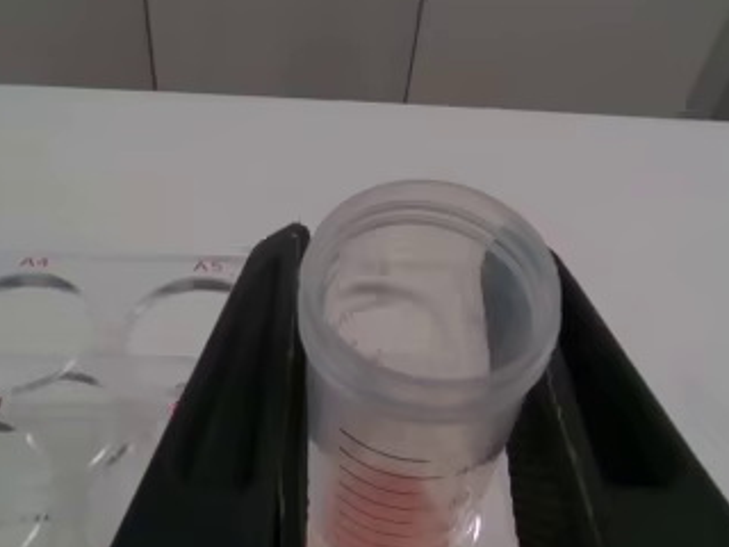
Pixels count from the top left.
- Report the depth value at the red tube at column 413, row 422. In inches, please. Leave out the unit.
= 3.5
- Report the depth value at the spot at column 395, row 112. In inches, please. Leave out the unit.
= 12.7
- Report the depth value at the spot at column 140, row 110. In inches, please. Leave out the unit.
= 12.0
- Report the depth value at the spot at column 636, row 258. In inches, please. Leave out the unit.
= 10.8
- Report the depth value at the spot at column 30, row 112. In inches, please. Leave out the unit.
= 11.7
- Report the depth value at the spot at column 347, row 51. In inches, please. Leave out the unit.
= 43.2
